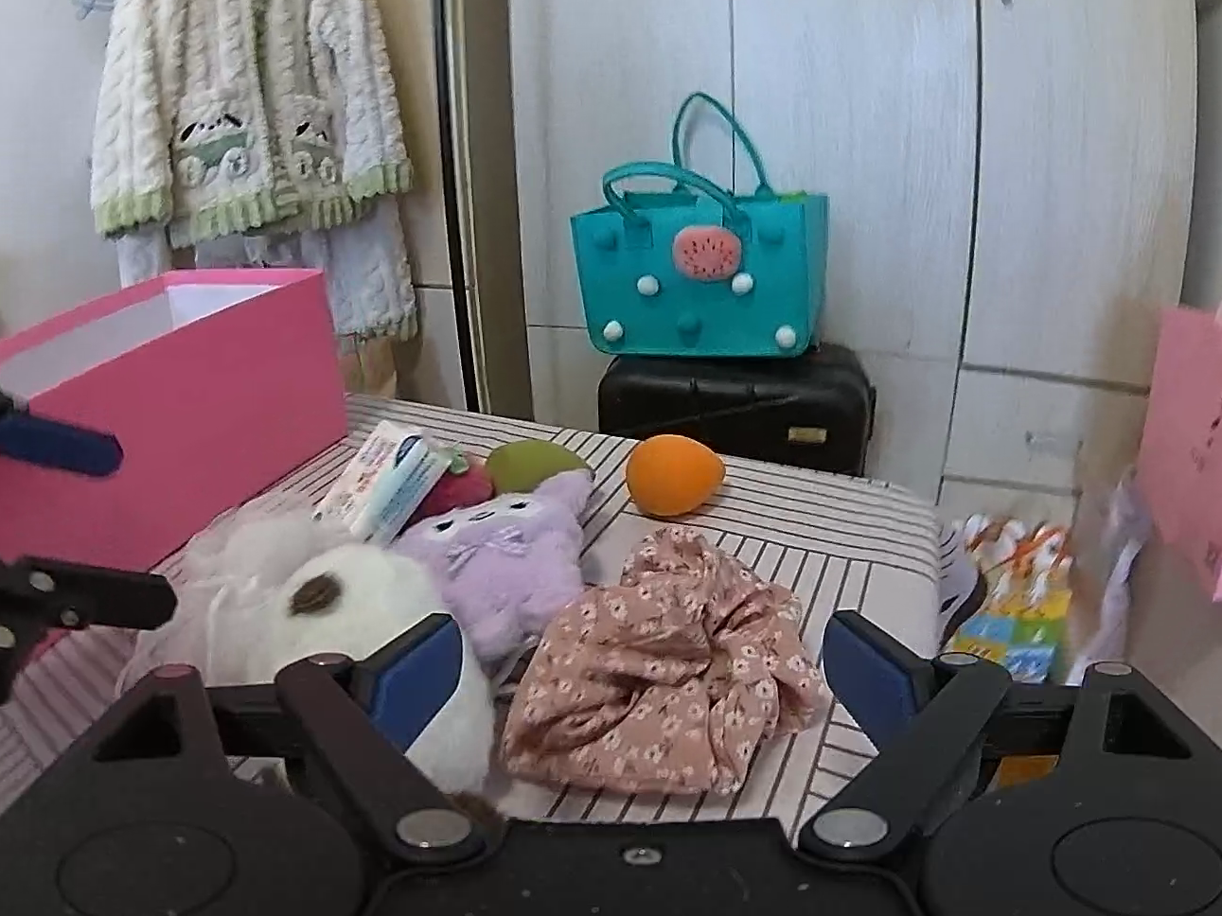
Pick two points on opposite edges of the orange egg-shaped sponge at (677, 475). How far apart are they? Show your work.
Actual size ≈ 4.7 cm
Edge pixels: (626, 475), (723, 475)
Apparent size = 723 - 626 = 97 px
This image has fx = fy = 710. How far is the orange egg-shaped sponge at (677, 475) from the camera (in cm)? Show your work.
Distance from the camera = focal length · actual size / apparent size = 710 · 4.7 / 97 = 34.4 cm
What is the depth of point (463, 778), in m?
0.181
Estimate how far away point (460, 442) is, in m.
0.421
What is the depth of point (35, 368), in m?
0.356
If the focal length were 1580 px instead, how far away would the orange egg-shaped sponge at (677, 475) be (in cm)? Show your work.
Distance from the camera = focal length · actual size / apparent size = 1580 · 4.7 / 97 = 76.6 cm
